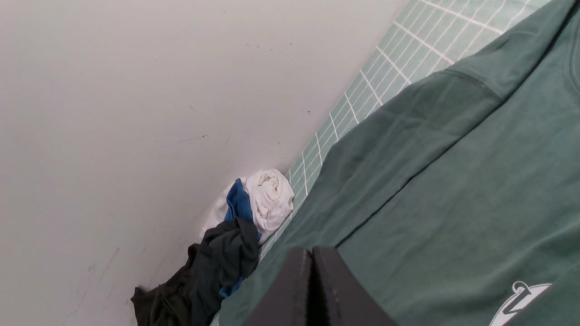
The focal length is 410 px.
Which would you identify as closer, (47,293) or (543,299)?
(543,299)

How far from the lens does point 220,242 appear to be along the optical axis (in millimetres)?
737

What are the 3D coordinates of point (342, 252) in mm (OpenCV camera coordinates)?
(51, 94, 472)

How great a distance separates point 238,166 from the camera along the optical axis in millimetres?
851

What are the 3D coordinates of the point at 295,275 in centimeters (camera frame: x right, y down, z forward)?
(-0.1, 2.4, 9.6)

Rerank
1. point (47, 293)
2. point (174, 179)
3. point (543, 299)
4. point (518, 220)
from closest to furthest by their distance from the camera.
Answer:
point (543, 299), point (518, 220), point (174, 179), point (47, 293)

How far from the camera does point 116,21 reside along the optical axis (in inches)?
27.42

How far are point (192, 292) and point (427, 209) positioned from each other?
21.51 inches

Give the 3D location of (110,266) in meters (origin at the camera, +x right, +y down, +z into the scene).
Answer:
(-0.442, 0.226, 0.969)

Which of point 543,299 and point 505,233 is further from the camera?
point 505,233

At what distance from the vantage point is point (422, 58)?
53.9cm

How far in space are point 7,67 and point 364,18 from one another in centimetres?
62.7

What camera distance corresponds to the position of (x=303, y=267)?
99 mm

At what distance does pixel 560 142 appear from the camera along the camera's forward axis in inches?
11.21

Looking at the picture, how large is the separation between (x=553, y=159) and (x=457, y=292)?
0.11 m

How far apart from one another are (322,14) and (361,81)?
0.432ft

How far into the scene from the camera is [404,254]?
0.37m

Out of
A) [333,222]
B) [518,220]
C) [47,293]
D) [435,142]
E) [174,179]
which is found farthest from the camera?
[47,293]

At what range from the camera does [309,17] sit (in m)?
0.71

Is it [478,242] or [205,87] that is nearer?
[478,242]

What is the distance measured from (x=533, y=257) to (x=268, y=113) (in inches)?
23.49

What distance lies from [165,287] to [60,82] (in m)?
0.45

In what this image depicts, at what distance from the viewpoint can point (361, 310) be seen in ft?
0.27
